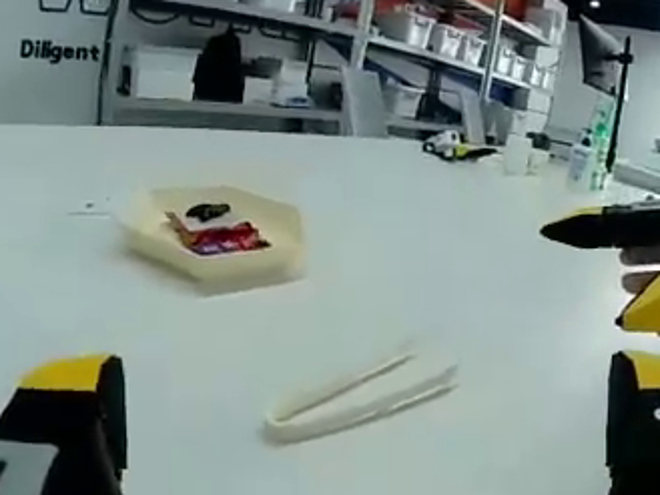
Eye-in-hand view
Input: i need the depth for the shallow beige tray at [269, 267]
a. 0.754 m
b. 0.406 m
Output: b
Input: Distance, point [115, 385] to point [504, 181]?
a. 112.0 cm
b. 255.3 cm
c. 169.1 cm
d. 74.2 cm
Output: a
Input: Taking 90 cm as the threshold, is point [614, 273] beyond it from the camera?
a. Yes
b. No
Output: b
